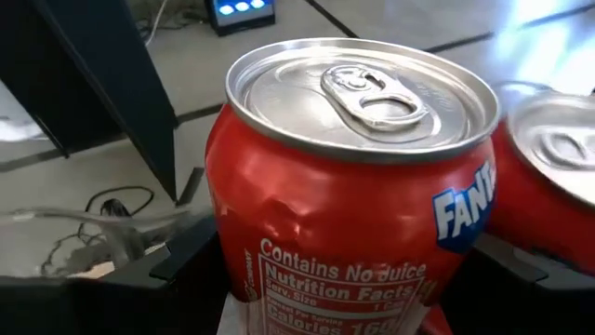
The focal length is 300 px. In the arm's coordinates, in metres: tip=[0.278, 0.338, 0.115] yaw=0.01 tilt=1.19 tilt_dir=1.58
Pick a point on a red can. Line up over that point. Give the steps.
Red can: pixel (353, 195)
Going straight down, the gripper lands at: (328, 222)
Error right in the image ≈ 0.000 m
Error up in the image ≈ -0.028 m (measured in the arm's xy plane; from this camera angle, the point appears above the landing spot)
Image right, in the arm's axes = (cos(yaw), sin(yaw)) = (cos(0.01), sin(0.01)) = (1.000, 0.010)
Image up, in the arm's axes = (-sin(yaw), cos(yaw)) = (-0.010, 1.000)
Move = error right · image right + error up · image up = 0.000 · (1.000, 0.010) + (-0.028) · (-0.010, 1.000) = (0.000, -0.028) m
Target = tip + move = (0.278, 0.338) + (0.000, -0.028) = (0.278, 0.310) m
Distance to move = √(0.000² + (-0.028)²) = 0.028 m
Already lined up (within 0.02 m)? 0.028 ≥ 0.02, so no
